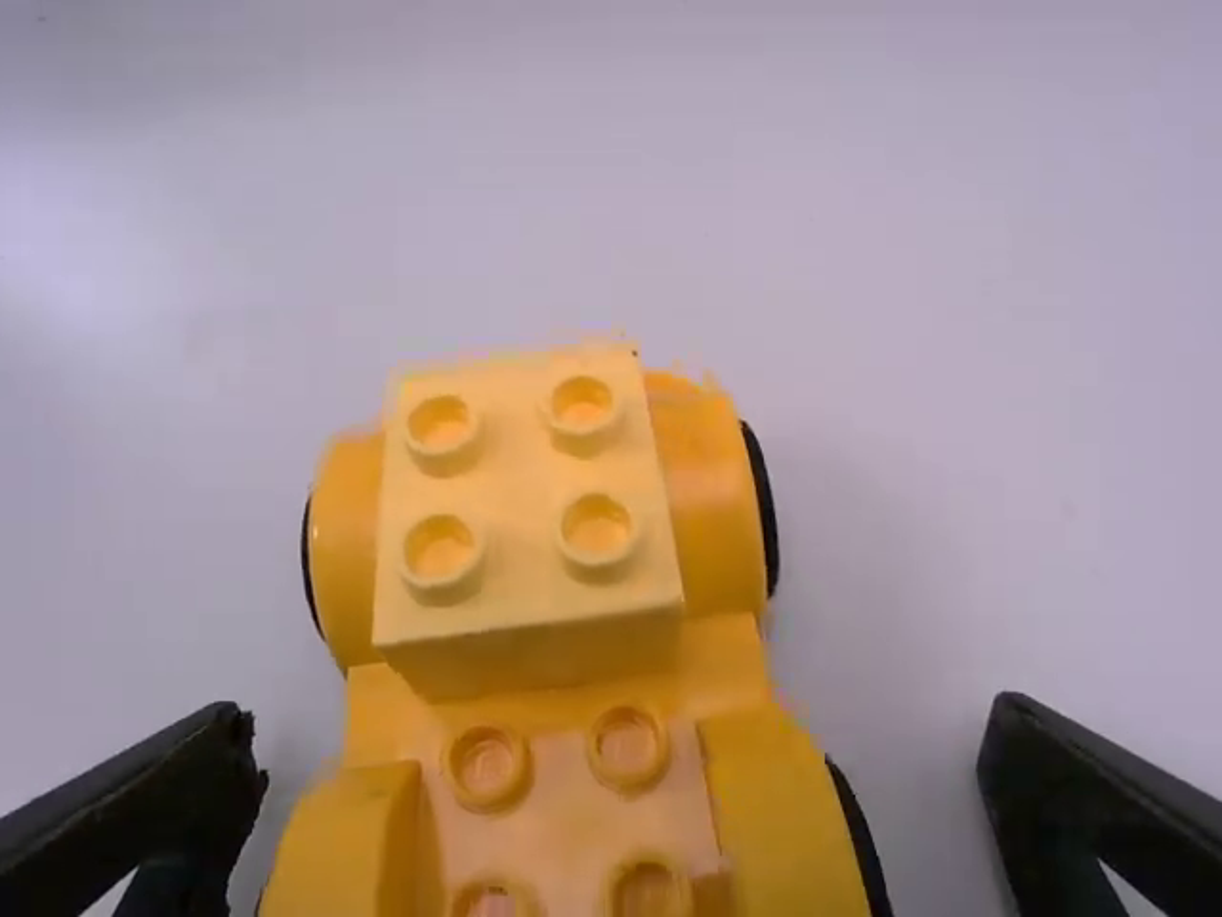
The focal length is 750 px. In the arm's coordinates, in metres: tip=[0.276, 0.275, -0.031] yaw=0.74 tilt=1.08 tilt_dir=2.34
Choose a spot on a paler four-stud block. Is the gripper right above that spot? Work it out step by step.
Paler four-stud block: pixel (526, 497)
Going straight down, the gripper lands at: (618, 742)
Offset right in the picture: about -0.008 m
Offset up in the picture: about 0.018 m
Picture right, in the arm's axes = (cos(yaw), sin(yaw)) = (cos(0.74), sin(0.74)) = (0.738, 0.674)
Picture up, in the arm's axes = (-sin(yaw), cos(yaw)) = (-0.674, 0.738)
Move = offset right * picture right + offset up * picture up = -0.008 * (0.738, 0.674) + 0.018 * (-0.674, 0.738) = (-0.018, 0.008) m
New position = tip + move = (0.276, 0.275) + (-0.018, 0.008) = (0.258, 0.283) m
Length of the move = sqrt((-0.018)^2 + 0.008^2) = 0.01970 m
Lined up (within 0.02 m)? 0.01970 < 0.02, so yes
